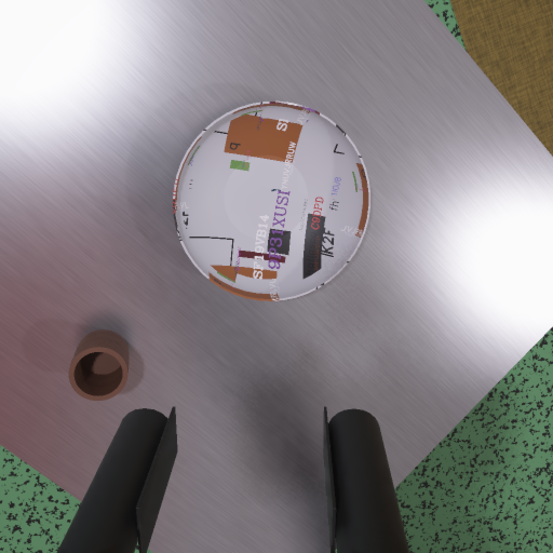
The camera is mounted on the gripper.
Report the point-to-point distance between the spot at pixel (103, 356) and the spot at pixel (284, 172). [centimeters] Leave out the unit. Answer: 17.7
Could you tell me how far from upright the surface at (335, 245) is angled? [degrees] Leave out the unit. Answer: 45
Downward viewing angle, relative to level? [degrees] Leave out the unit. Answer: 73
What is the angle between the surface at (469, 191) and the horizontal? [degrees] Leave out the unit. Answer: 0
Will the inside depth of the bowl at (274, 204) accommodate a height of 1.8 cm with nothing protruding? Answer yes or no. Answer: Yes.
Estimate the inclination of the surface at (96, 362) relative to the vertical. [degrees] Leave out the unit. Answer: 90
